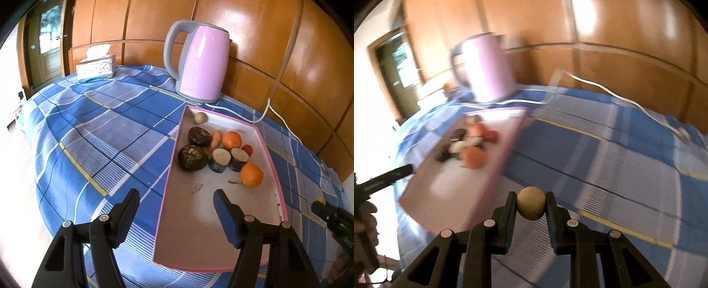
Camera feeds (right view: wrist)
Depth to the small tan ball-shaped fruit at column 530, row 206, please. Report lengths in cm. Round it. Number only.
10
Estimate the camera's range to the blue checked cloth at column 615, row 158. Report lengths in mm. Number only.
215
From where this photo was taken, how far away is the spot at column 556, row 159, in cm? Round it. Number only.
23
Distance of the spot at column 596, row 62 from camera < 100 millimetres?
Nope.
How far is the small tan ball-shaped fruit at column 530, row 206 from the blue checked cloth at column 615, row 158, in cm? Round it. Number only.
19
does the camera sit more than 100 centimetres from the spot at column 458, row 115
Nope.
